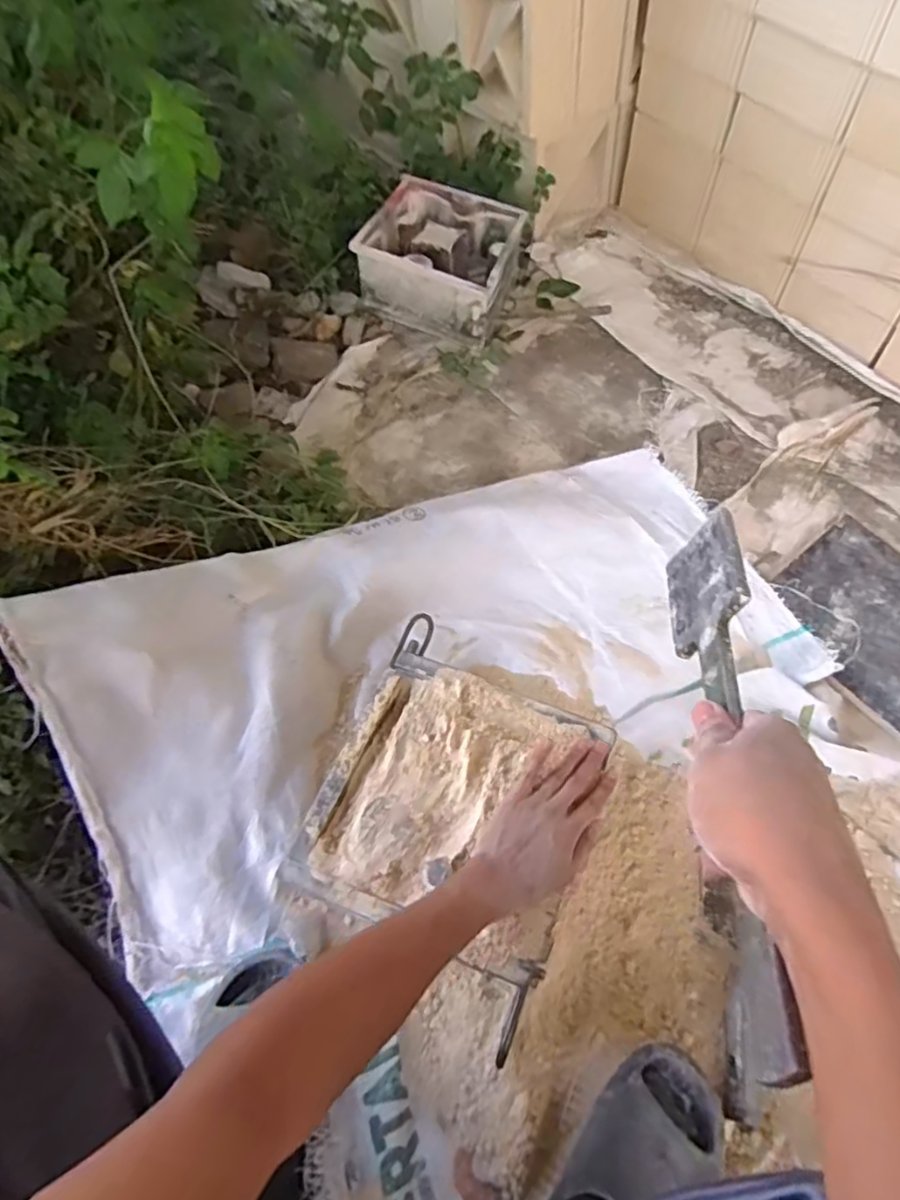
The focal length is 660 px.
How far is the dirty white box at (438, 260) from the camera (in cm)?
115.5
